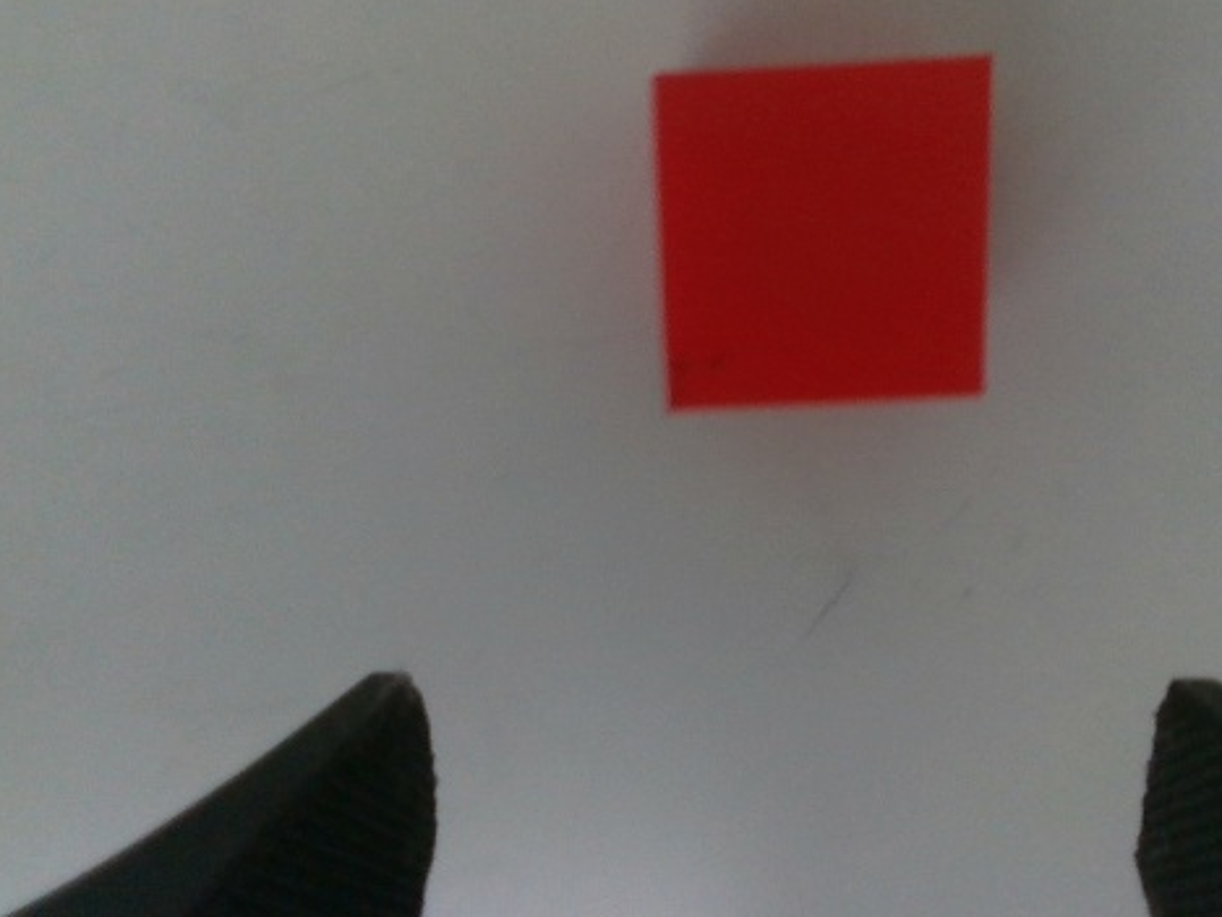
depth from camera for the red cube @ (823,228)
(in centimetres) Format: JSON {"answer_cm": 17.2}
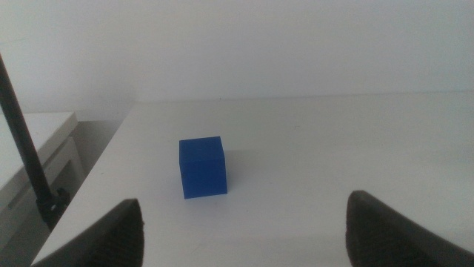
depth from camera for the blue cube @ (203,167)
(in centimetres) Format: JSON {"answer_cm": 36.1}
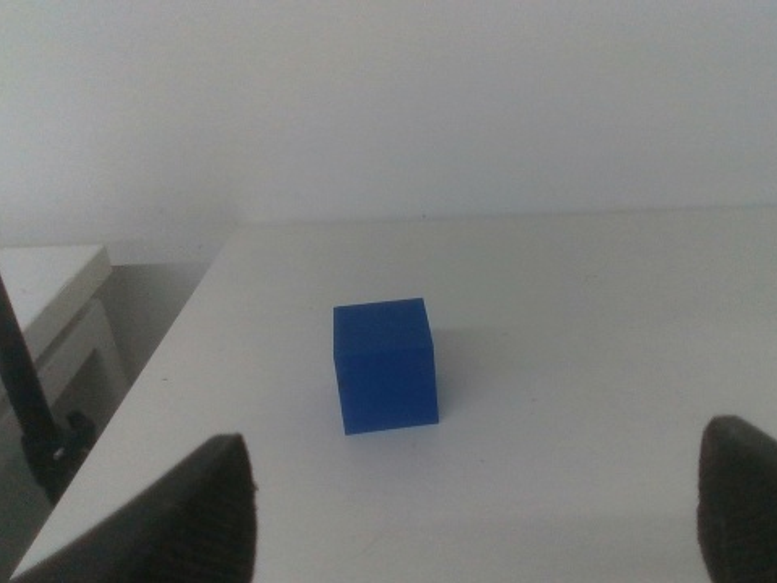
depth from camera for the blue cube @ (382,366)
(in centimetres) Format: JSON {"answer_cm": 36.1}
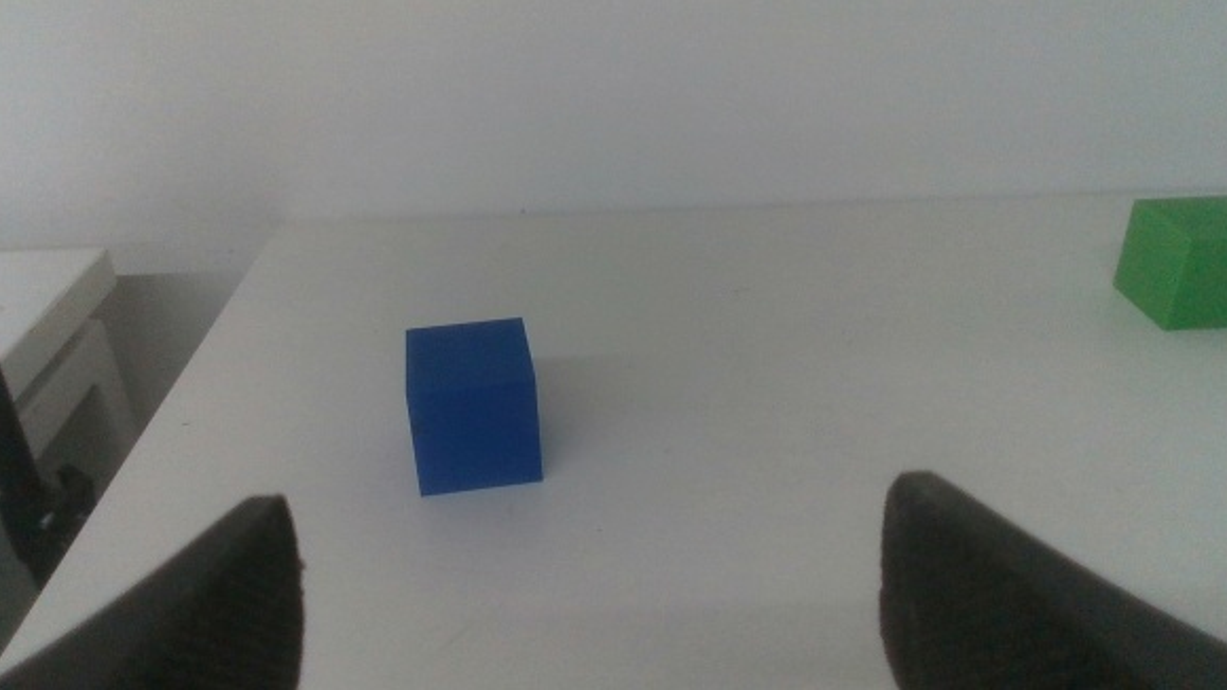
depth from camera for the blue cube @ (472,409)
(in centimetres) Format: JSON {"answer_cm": 36.2}
